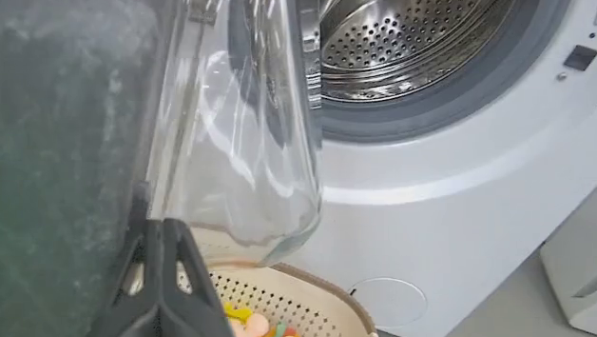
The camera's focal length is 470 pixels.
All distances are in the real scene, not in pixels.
the spot at pixel column 366, row 236 distance from the spot at pixel column 519, row 310: 48 centimeters.
estimated 3D distance, the spot at pixel column 335, row 239 to the spot at pixel column 515, row 19: 32 centimeters.
the spot at pixel column 519, row 310 depth (from camera): 97 centimeters.
